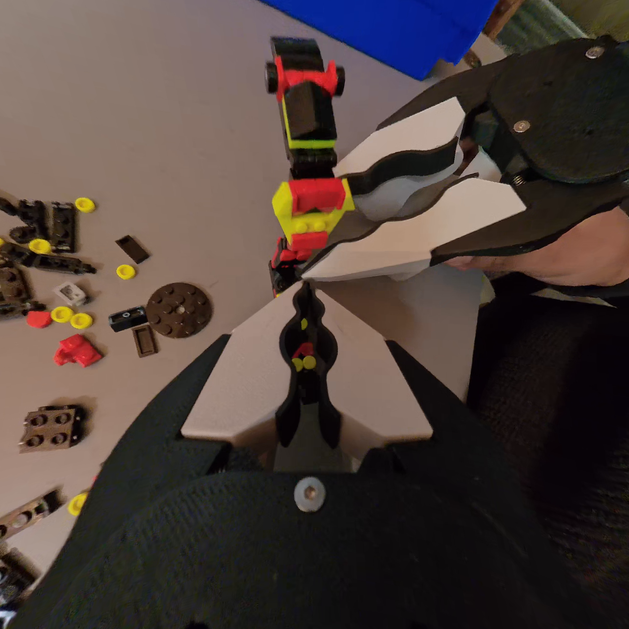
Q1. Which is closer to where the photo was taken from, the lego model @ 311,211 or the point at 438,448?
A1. I'd say the point at 438,448.

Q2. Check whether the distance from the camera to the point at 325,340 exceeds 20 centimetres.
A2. No.

